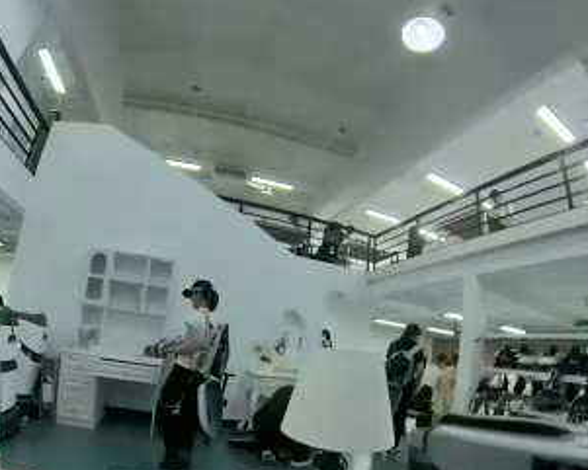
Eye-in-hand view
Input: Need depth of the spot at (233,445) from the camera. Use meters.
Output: roughly 2.36 m
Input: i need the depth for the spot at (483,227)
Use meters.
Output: roughly 4.18 m
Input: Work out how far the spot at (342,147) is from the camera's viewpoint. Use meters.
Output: roughly 7.58 m
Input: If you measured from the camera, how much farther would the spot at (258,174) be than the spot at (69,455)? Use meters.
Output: roughly 7.05 m
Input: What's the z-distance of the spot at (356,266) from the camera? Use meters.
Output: roughly 6.52 m
